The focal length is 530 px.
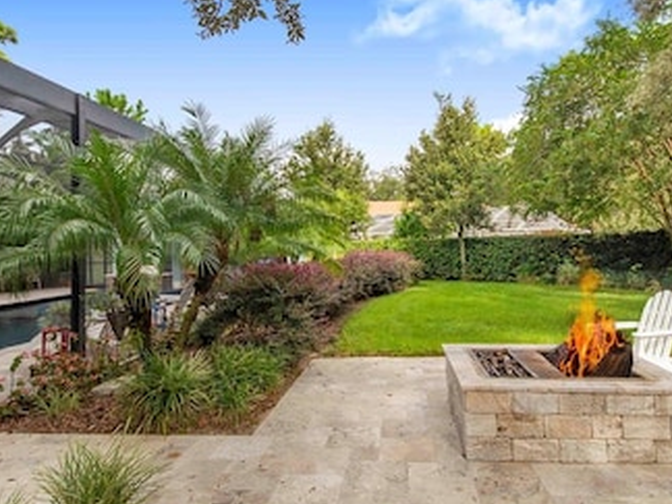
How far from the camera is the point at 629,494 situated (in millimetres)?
3245

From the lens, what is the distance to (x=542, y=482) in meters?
3.46

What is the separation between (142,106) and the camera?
68.9 feet

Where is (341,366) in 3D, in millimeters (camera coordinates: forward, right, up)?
(7062, 94, -1509)

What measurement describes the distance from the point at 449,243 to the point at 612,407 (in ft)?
54.1

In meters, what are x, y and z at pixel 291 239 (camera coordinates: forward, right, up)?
(6.53, -0.53, 0.16)

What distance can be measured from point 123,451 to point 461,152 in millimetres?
17275

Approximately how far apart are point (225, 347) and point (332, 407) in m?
1.63

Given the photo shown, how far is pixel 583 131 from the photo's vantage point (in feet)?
43.8

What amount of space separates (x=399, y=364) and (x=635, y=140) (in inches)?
377

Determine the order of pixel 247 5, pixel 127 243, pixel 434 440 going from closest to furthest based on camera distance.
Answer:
pixel 247 5
pixel 434 440
pixel 127 243

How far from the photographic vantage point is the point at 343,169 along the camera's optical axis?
21.0 metres

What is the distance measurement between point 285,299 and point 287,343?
587 mm

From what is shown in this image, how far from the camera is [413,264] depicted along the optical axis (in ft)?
54.0

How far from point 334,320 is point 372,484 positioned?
22.8ft

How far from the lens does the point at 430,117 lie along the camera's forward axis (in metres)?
22.0

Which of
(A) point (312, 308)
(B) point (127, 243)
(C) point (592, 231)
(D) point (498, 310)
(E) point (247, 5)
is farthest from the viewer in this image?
(C) point (592, 231)

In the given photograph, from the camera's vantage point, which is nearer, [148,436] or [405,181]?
[148,436]

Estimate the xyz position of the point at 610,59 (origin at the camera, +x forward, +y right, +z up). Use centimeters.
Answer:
(1290, 698, 488)

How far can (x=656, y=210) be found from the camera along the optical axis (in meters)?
14.7

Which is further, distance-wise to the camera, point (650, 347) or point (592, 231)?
point (592, 231)

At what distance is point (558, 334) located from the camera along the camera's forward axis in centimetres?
837

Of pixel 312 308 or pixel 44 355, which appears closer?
pixel 44 355
